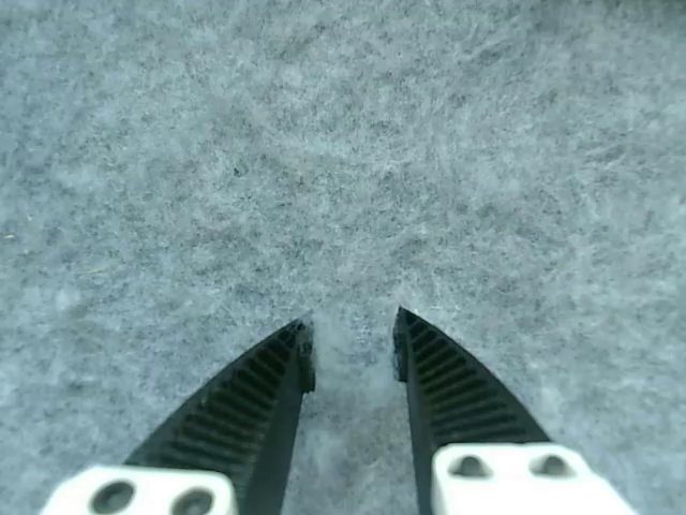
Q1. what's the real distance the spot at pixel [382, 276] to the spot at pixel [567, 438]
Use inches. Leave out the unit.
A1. 2.4

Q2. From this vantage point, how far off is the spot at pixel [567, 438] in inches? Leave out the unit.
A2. 4.8

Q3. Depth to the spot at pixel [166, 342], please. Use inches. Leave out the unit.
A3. 5.2

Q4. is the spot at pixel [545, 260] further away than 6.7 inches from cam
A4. no

